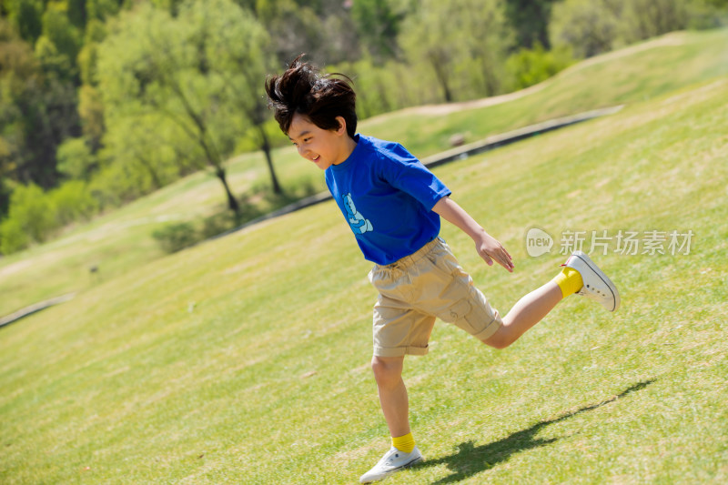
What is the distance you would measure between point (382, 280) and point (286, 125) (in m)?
1.04

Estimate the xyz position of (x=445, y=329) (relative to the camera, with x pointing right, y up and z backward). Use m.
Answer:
(0.77, -0.82, -6.39)

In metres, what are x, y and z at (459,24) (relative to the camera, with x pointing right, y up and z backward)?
(7.35, 16.89, -52.38)

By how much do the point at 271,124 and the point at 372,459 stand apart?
51868 millimetres

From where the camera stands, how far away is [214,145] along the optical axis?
35.9m

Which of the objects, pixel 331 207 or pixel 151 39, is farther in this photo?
pixel 151 39

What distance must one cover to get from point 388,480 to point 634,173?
6.99 m

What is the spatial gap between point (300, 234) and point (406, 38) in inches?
1514

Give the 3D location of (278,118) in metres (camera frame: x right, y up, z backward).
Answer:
(-0.48, 0.70, -3.85)

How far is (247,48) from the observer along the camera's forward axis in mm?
35875

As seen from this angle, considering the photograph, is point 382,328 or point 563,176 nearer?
point 382,328

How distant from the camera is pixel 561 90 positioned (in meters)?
33.8

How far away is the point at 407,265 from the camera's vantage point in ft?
12.4

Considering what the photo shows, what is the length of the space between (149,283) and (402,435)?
1610 centimetres

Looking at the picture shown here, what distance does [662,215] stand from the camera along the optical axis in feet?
24.1

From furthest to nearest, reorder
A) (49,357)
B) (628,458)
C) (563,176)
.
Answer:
(49,357) → (563,176) → (628,458)

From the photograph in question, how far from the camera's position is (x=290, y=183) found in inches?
1459

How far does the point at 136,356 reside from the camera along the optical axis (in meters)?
10.7

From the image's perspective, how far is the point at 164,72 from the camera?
34062 mm

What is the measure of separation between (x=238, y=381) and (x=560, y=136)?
12.3m

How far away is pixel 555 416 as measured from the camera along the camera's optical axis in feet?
12.5

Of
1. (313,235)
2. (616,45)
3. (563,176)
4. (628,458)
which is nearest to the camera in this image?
(628,458)

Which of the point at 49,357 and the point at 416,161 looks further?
the point at 49,357
